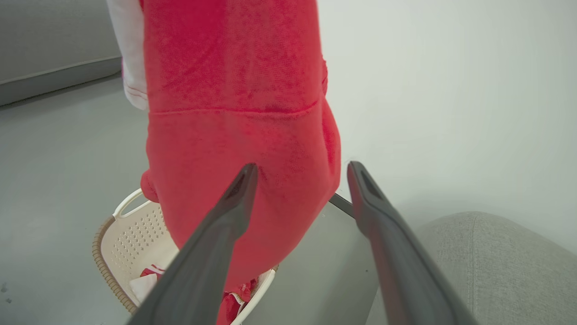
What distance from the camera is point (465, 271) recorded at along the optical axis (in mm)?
274

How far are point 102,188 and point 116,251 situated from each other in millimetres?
278

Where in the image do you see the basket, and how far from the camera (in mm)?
(134,235), 459 mm

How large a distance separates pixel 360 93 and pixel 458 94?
7.06 inches

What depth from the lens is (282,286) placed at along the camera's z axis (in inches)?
20.63

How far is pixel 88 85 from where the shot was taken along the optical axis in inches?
35.17

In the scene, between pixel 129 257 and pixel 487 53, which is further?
pixel 129 257

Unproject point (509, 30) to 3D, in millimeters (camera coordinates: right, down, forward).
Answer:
(328, -196, 317)

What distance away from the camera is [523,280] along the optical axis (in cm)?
24.6

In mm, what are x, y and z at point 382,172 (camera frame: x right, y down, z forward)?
(235, 25, 561)

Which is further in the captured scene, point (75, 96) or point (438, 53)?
point (75, 96)

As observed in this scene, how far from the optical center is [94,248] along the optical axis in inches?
14.19

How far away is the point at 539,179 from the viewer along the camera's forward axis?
0.378 m

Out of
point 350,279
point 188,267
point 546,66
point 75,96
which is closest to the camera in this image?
point 188,267

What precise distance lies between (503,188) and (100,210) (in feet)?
2.928

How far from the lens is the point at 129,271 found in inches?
17.44

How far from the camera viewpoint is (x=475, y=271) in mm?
267

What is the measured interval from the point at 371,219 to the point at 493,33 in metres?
0.436
